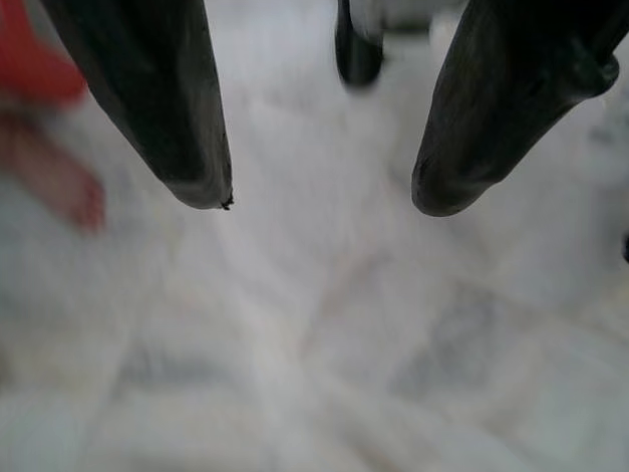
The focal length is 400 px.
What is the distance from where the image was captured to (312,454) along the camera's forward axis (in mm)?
755

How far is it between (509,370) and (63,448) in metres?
0.878

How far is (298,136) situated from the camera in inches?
24.37

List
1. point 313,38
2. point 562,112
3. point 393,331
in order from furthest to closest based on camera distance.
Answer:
1. point 393,331
2. point 313,38
3. point 562,112

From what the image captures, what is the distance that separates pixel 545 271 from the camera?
741 mm

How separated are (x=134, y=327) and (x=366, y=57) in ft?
1.875

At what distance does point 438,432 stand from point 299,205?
0.511 m

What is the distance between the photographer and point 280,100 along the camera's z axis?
607 millimetres

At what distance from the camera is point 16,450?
780mm

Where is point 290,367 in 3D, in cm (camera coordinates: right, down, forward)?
(-4.3, 23.2, 70.3)

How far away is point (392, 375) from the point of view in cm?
71.3

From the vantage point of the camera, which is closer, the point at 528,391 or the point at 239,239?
the point at 239,239

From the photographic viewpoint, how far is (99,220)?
0.640 metres

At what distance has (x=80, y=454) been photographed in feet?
2.540

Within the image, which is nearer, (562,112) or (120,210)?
(562,112)

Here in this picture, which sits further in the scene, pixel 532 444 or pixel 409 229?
pixel 532 444

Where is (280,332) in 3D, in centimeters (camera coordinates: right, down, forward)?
(-5.9, 16.7, 68.6)

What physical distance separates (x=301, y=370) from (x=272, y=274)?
0.185m

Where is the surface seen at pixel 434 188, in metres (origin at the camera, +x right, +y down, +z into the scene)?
(0.027, -0.011, 0.090)

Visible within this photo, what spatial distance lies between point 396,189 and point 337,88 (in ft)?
0.585

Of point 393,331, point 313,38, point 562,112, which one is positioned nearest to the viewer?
point 562,112

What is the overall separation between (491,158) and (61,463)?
100.2 centimetres

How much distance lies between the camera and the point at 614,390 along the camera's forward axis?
77.8 cm
